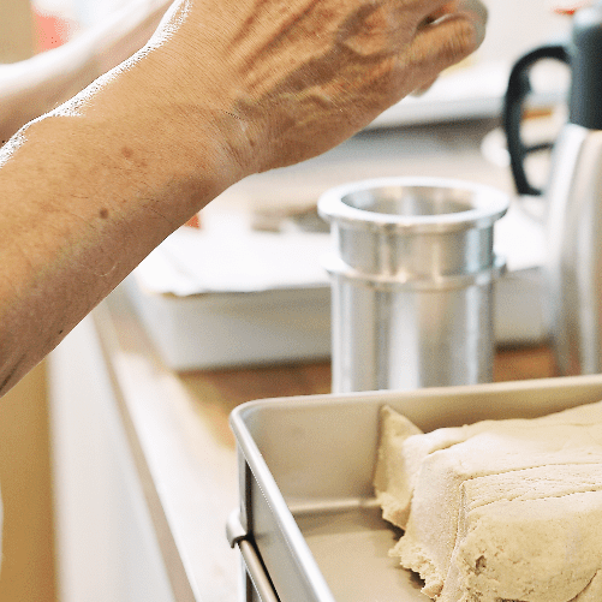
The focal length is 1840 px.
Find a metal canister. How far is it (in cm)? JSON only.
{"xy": [411, 282], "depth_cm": 104.8}
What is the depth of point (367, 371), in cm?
107.7
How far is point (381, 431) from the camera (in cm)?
98.0
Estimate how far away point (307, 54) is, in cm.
91.0
